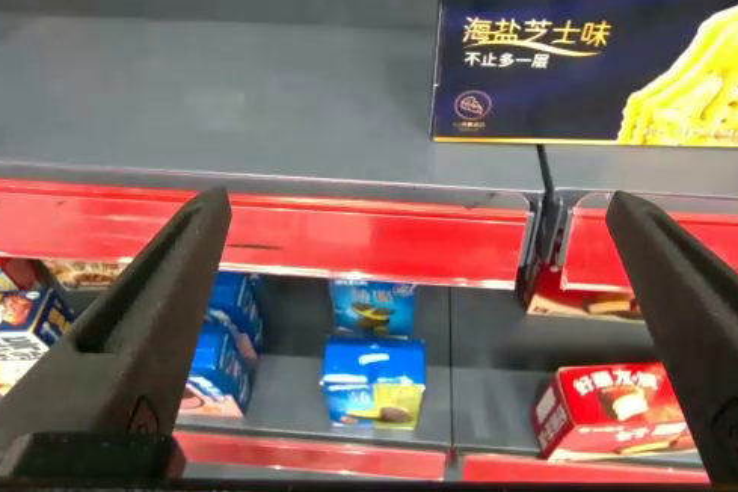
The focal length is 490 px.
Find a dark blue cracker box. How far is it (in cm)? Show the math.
Location: (375, 369)
Edge pixels: (321, 380), (424, 385)
Size in the image = sqrt((424 - 321)^2 + (385 - 380)^2) = 103 px
Physical size: about 9.8 cm
Depth = focal length * physical size / size in the image = 490 * 9.8 / 103 = 46.6 cm
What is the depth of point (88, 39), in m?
0.32
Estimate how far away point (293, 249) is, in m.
0.25
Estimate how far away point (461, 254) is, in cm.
24.3
